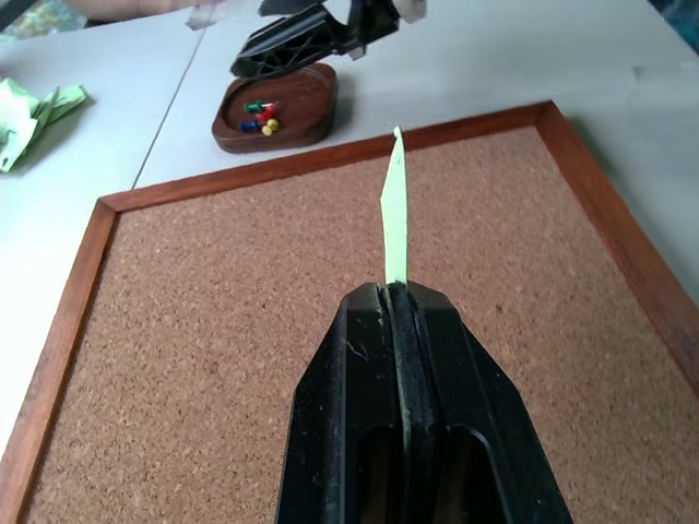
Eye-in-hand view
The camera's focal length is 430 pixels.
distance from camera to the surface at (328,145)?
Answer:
roughly 29.4 cm
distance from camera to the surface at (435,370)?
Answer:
roughly 6.4 cm
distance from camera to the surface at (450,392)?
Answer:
roughly 6.0 cm
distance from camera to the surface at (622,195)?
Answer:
roughly 22.1 cm
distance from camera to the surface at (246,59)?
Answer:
roughly 28.1 cm
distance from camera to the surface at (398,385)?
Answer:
roughly 6.3 cm
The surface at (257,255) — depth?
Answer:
roughly 23.8 cm
